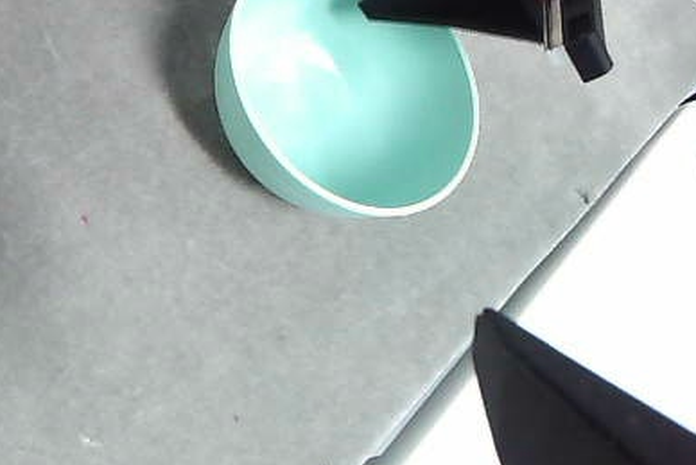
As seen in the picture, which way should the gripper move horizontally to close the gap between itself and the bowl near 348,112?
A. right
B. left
A.

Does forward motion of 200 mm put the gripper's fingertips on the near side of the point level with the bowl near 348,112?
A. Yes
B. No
A.

